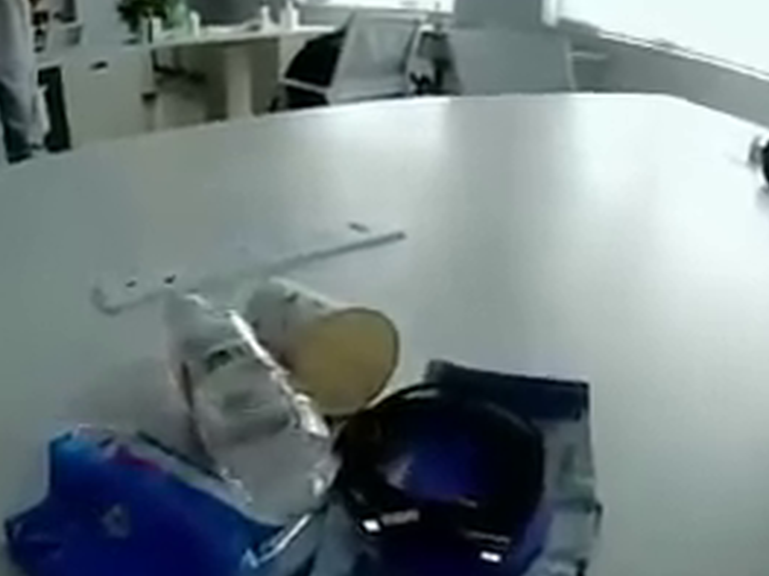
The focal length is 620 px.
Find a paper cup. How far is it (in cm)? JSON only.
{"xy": [334, 346], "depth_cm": 33.2}
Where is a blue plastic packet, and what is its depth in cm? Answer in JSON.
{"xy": [144, 548], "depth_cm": 25.3}
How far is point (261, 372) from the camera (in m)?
0.313
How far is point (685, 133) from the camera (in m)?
1.155
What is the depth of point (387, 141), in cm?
90.5
